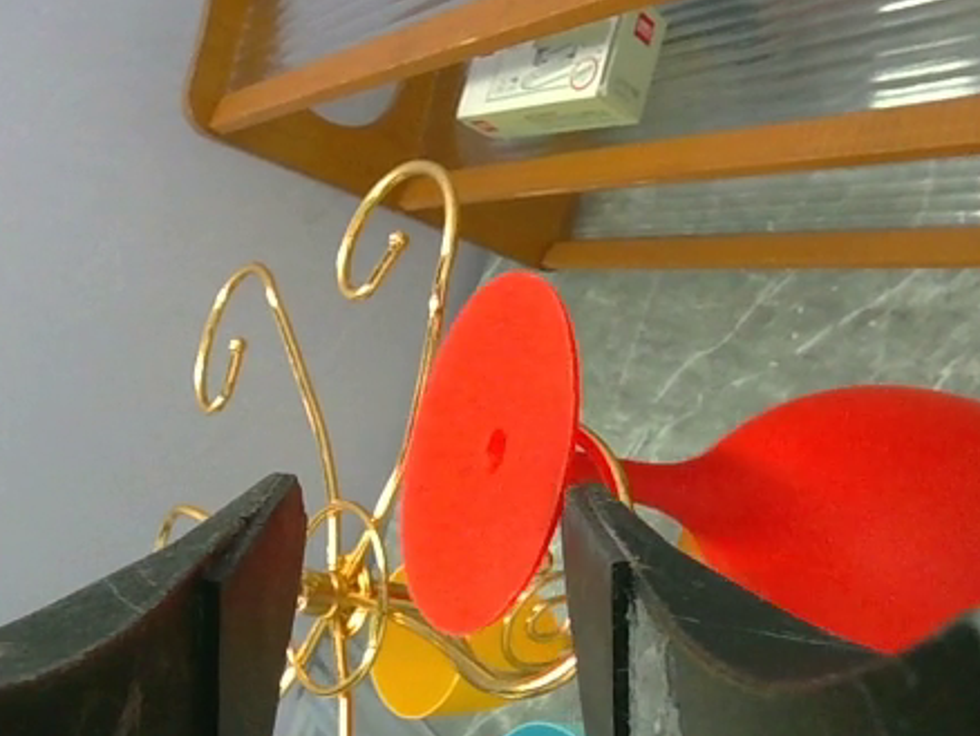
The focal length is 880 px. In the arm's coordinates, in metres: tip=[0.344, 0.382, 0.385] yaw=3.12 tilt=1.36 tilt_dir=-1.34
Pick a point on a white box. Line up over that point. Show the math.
White box: at (580, 79)
Going straight down, the gripper lands at: (790, 557)
Gap right in the picture ≈ -0.112 m
Gap up in the picture ≈ 0.251 m
Picture right, in the arm's axes = (cos(yaw), sin(yaw)) = (cos(3.12), sin(3.12)) = (-1.000, 0.022)
Picture up, in the arm's axes = (-sin(yaw), cos(yaw)) = (-0.022, -1.000)
Move = gap right × picture right + gap up × picture up = -0.112 × (-1.000, 0.022) + 0.251 × (-0.022, -1.000) = (0.106, -0.253) m
Target = tip + move = (0.344, 0.382) + (0.106, -0.253) = (0.450, 0.129) m
Distance to move = √(0.106² + (-0.253)²) = 0.274 m
Lined up to begin with (within 0.02 m)? 0.274 ≥ 0.02, so no
